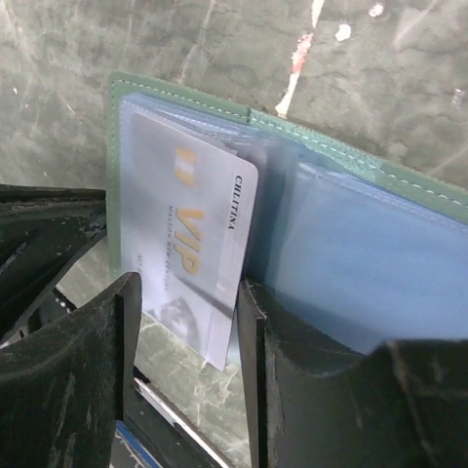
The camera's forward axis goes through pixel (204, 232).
**Question:** From the spot where the gripper fingertips meet, where is the grey-white credit card? I want three numbers in cm, along the camera axes x right, y down, z forward.
**Answer:** (0.0, -3.5, -1.2)

